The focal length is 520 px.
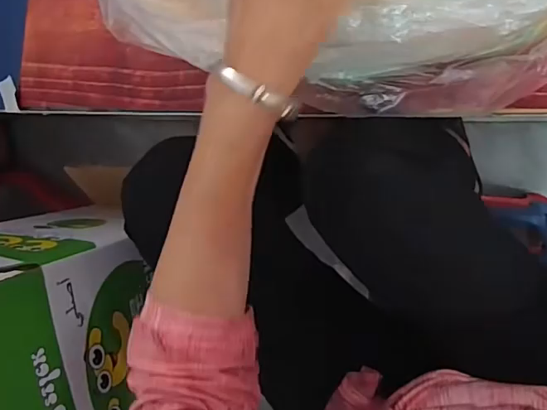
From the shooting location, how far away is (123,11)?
1.135 ft

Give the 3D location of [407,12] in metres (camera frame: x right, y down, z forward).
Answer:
(0.081, -0.119, 0.294)

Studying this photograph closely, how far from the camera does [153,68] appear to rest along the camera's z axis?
0.503 metres

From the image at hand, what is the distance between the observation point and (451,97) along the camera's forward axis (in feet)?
1.191

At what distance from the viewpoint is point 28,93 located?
0.559 m

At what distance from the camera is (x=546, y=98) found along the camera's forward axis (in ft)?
1.289

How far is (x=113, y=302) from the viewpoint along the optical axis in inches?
20.67

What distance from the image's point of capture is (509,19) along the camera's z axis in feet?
0.939

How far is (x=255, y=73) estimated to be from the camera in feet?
0.877

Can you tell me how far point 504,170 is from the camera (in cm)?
95.2

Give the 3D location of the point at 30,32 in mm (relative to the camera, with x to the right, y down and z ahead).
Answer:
(-305, -185, 550)
